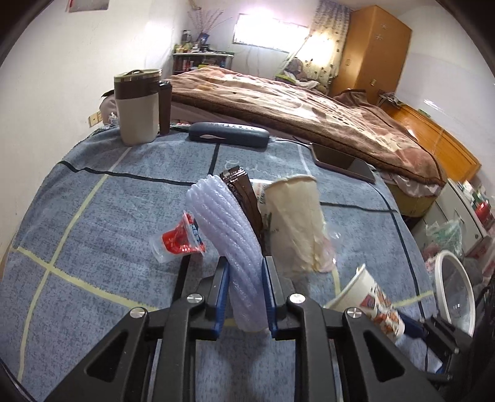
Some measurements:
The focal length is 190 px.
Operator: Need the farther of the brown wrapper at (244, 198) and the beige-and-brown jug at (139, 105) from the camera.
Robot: beige-and-brown jug
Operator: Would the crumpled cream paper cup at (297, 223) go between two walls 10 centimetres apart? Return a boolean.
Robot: True
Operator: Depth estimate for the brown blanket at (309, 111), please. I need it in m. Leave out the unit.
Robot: 0.875
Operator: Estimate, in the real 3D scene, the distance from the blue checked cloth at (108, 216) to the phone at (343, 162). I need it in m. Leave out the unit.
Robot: 0.417
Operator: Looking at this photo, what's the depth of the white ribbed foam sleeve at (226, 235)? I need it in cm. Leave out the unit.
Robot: 11.9
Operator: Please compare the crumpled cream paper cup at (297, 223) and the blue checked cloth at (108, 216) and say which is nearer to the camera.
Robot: crumpled cream paper cup
